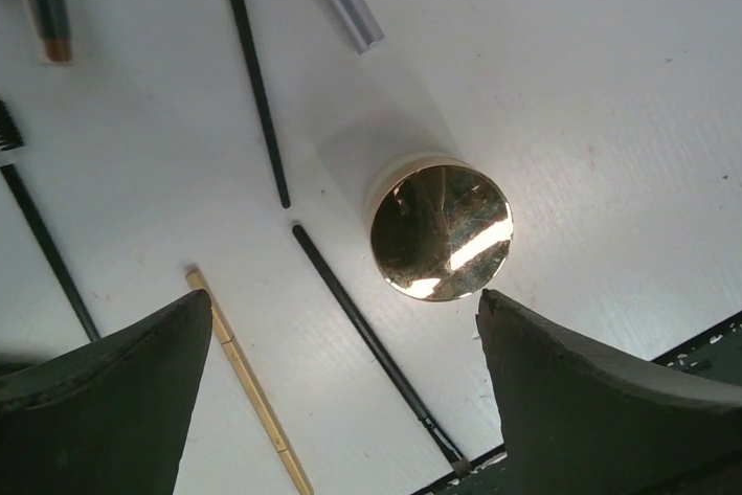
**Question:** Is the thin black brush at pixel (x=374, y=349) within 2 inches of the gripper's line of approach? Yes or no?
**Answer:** No.

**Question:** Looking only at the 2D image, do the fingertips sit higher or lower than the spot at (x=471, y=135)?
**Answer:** Lower.

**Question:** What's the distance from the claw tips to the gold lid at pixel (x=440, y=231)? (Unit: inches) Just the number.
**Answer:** 1.9

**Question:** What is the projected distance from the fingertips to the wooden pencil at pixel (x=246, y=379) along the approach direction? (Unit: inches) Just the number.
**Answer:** 0.7

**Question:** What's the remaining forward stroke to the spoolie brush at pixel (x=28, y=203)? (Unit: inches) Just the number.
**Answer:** 2.7

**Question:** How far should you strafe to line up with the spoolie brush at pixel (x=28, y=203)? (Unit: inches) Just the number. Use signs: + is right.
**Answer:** -5.9

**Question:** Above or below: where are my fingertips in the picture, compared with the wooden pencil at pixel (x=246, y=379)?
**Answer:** Above.

